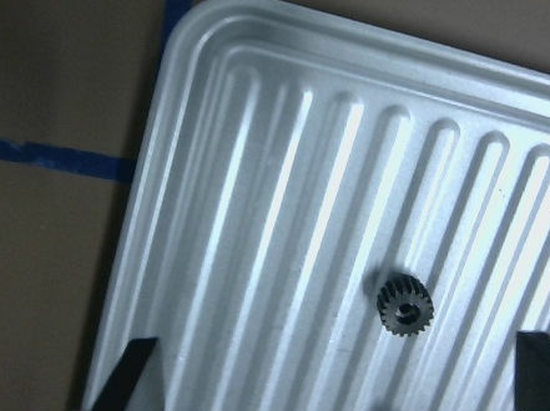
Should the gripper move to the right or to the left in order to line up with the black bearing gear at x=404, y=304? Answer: Right.
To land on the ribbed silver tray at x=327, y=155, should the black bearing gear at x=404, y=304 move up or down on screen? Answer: Up.
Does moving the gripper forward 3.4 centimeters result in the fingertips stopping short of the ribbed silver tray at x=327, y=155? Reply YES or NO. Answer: YES.
